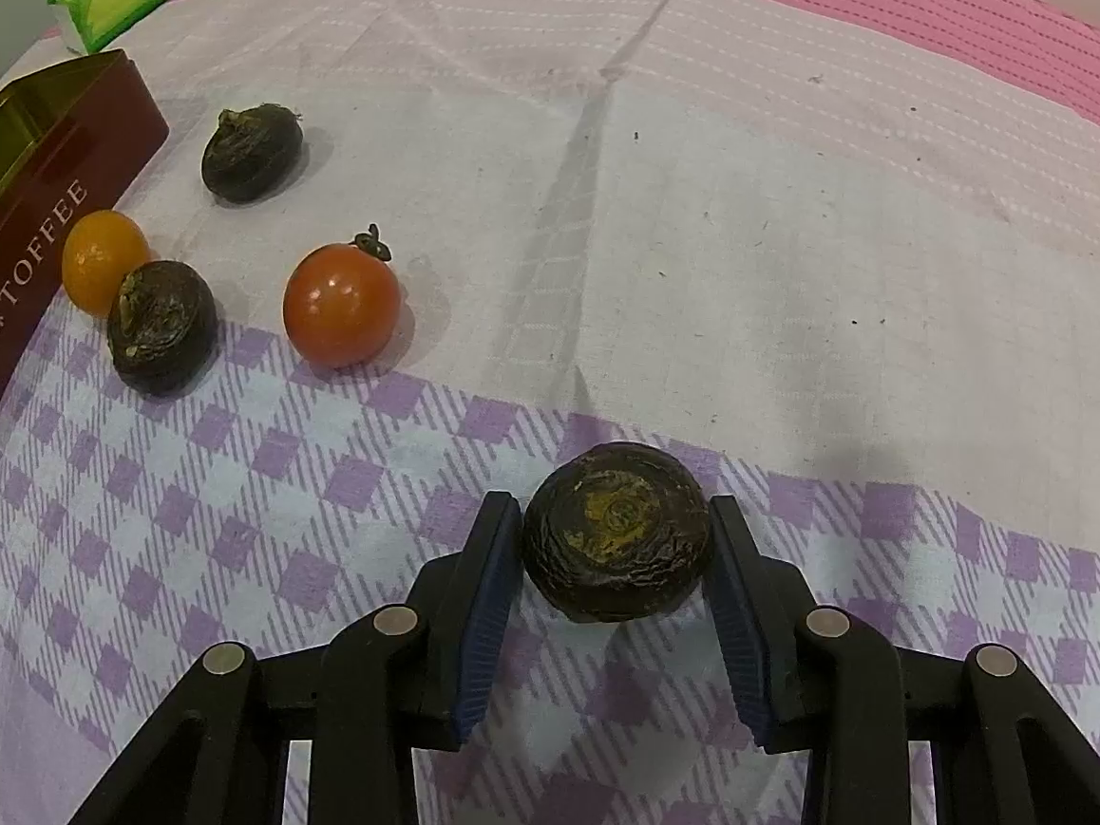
Query: The location of the dark wrinkled fruit @ <161, 326>: how do I move the red tomato @ <340, 306> there, using the camera's left/right, up/down and forward/back?
A. left 0.063 m, down 0.003 m, forward 0.002 m B. right 0.063 m, down 0.003 m, forward 0.002 m
Result: A
Query: Direction in the image for moving the dark round fruit @ <616, 543> to the red tomato @ <340, 306>? Choose up or down.
A. down B. up
Result: B
Query: left or right: which way does the dark round fruit @ <616, 543> go to reach the red tomato @ <340, 306>?
A. left B. right
Result: A
Query: Is the dark round fruit @ <616, 543> too wide for a 0.08 m grip?
A. No B. Yes
Result: A
